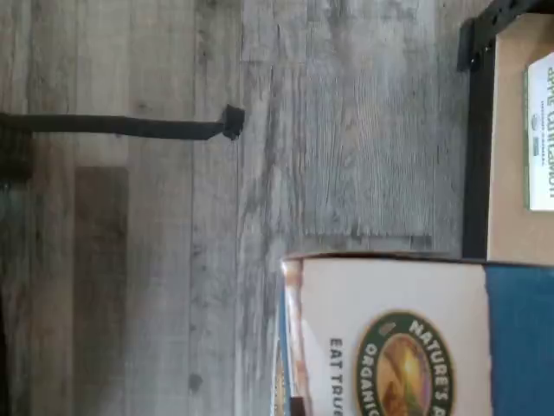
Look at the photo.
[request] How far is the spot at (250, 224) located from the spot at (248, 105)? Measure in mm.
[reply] 124 mm
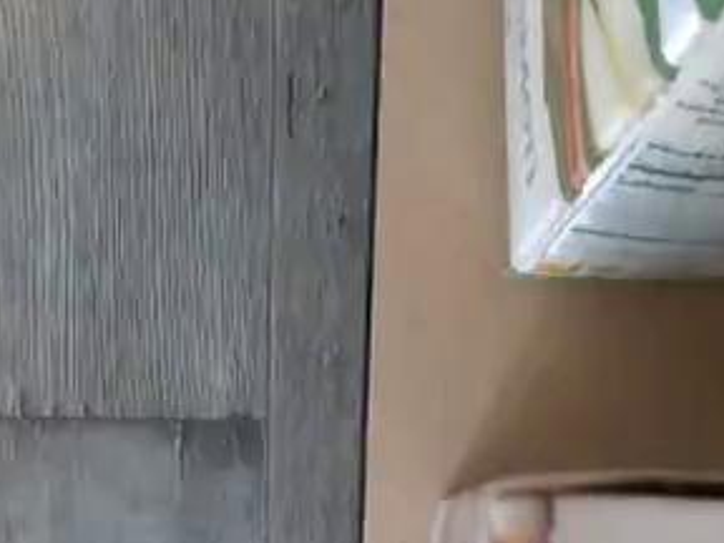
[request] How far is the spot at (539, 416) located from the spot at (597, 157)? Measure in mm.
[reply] 108 mm
